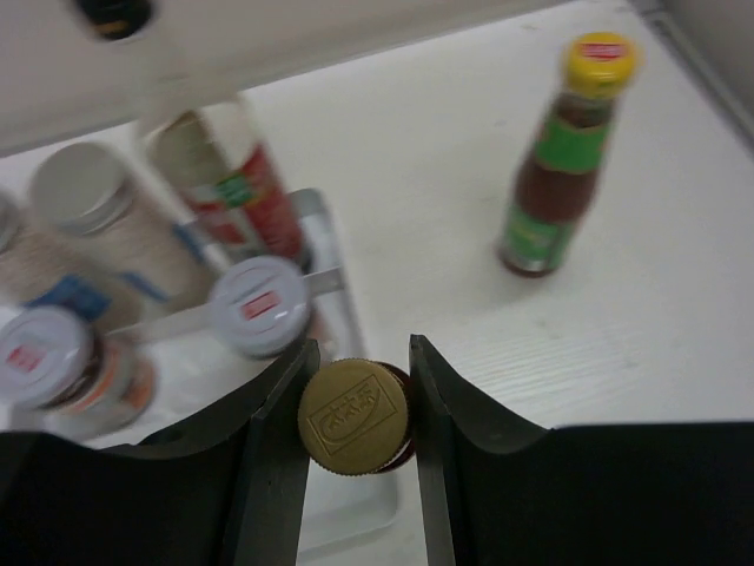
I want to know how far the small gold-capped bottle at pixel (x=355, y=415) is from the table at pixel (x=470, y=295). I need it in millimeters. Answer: Approximately 281 millimeters.
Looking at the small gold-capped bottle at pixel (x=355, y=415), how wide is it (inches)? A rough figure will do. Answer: Around 1 inch, I'd say.
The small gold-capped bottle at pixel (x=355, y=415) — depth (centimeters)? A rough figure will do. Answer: Maybe 10 centimeters.
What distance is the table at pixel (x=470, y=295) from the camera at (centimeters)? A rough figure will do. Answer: That's 37 centimeters.
